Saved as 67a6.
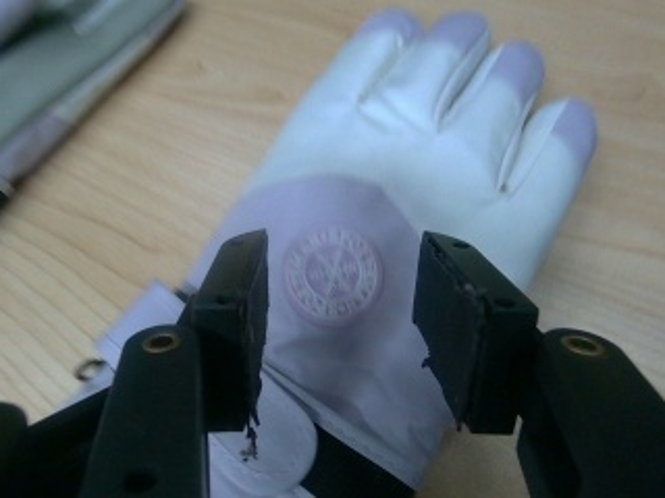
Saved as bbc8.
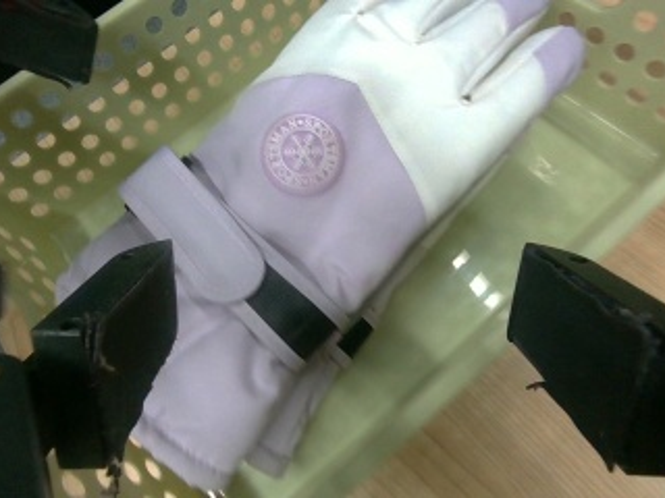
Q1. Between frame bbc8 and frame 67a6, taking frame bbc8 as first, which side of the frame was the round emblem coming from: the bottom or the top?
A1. the top

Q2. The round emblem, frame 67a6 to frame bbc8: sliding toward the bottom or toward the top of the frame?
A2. toward the top

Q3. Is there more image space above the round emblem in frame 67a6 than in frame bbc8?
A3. yes

